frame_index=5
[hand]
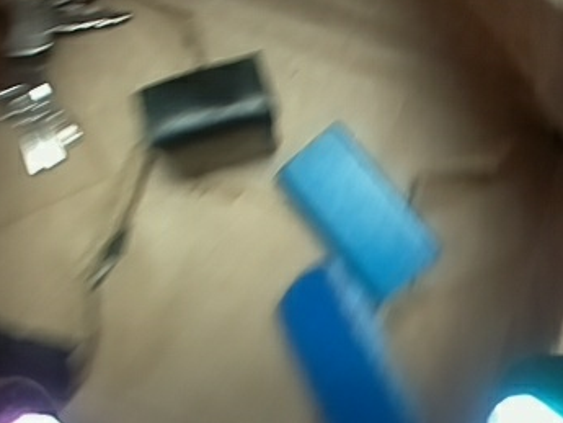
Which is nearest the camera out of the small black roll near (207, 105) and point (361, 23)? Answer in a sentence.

The nearer one is the small black roll near (207, 105).

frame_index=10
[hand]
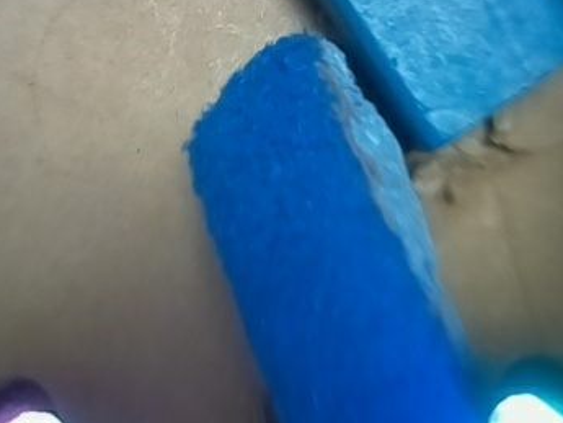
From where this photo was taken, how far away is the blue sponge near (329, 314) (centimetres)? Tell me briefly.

About 8.3 centimetres.

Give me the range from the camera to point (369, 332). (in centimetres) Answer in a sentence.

The depth is 8.2 centimetres.

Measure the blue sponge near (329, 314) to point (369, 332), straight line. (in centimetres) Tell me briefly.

About 0.7 centimetres, straight-line.

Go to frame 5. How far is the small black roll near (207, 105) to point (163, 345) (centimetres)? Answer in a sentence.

The distance is about 9.9 centimetres.

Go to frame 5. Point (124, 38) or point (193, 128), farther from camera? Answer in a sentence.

Point (124, 38) sits farther back.

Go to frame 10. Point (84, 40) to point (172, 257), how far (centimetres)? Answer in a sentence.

That's roughly 4.5 centimetres.

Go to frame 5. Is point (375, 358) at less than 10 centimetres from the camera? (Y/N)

N.

